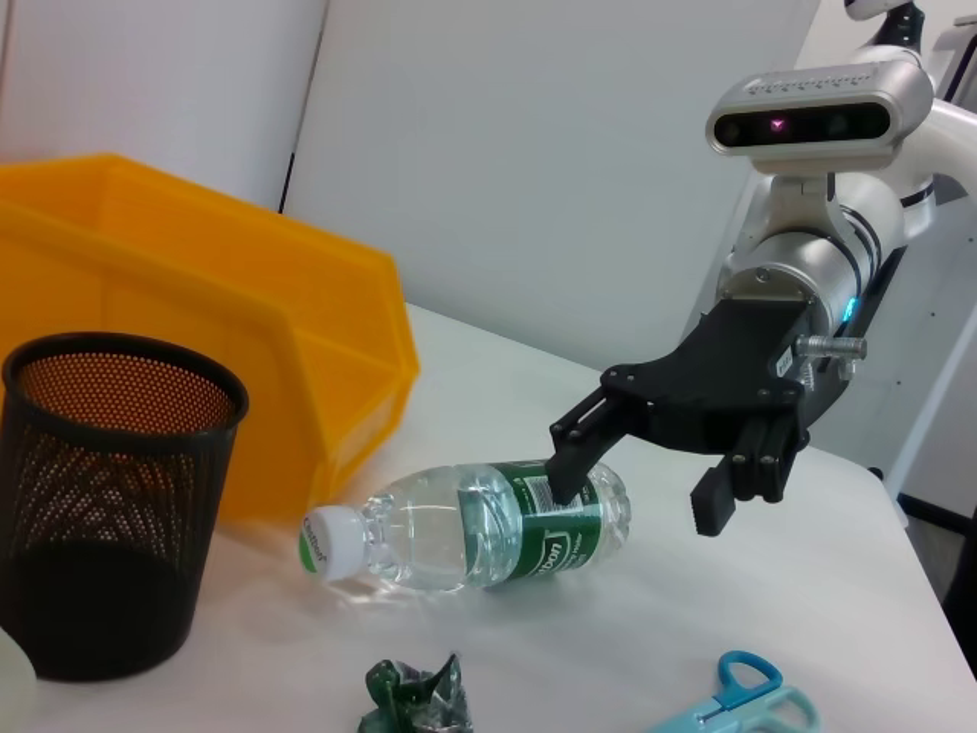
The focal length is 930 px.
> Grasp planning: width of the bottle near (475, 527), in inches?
2.3
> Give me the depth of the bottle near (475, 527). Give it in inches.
16.8
